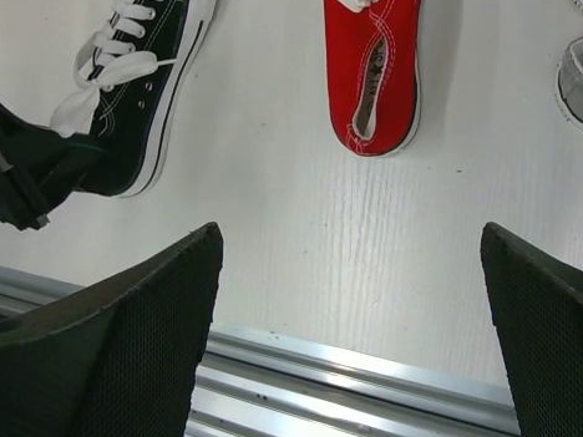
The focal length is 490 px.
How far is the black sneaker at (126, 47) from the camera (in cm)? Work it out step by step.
True size ~ 8.3 cm
Endpoints: (92, 36), (188, 68)
Size in the image = sqrt((188 - 92)**2 + (68 - 36)**2) = 101 px
Depth = focal length * true size / size in the image = 490 * 8.3 / 101 = 40.3 cm
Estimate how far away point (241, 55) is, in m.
0.411
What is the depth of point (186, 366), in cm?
11.5
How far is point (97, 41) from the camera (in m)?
0.411
